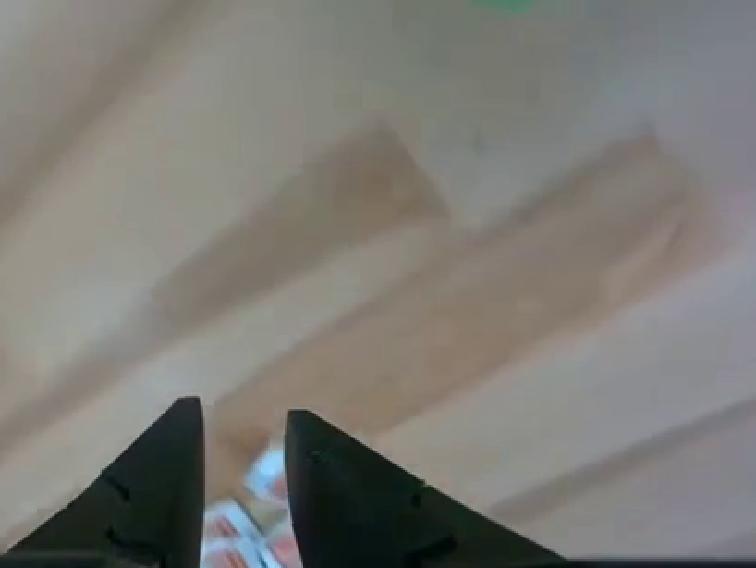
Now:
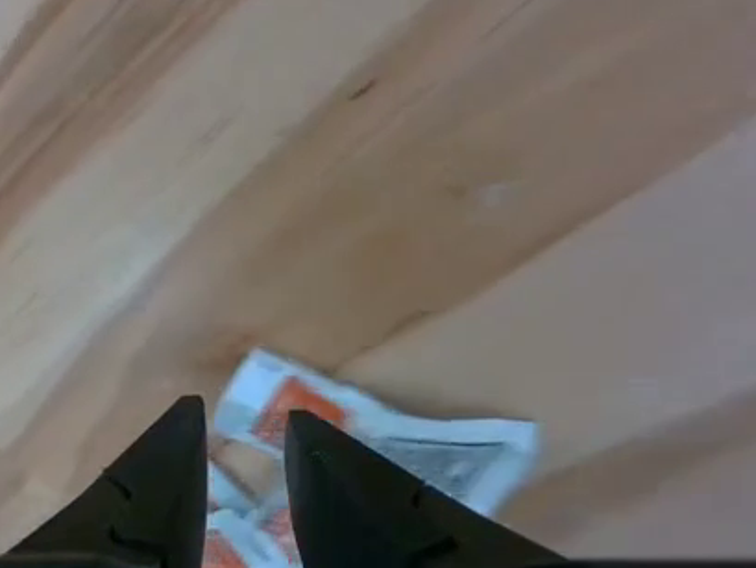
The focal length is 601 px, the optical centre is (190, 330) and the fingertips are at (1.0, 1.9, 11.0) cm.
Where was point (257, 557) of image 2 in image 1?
out of view
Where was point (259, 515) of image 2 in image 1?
[266, 540]
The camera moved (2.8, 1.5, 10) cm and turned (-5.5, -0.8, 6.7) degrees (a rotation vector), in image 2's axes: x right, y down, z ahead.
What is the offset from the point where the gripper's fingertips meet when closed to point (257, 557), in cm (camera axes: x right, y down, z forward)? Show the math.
Match in image 1: out of view, so can't triangulate
Estimated depth ≈ 15.9 cm
Right of the camera = (x - centre x) × depth / focal length = (257 - 190) × 15.9 / 601 = 1.8 cm
Down from the camera = (y - centre y) × depth / focal length = (557 - 330) × 15.9 / 601 = 6.0 cm
From the fingertips = (right, down, depth) - fingertips = (1.8, 6.0, 15.9) - (1.0, 1.9, 11.0) = (0.8, 4.1, 4.9) cm
Between the fingers? no
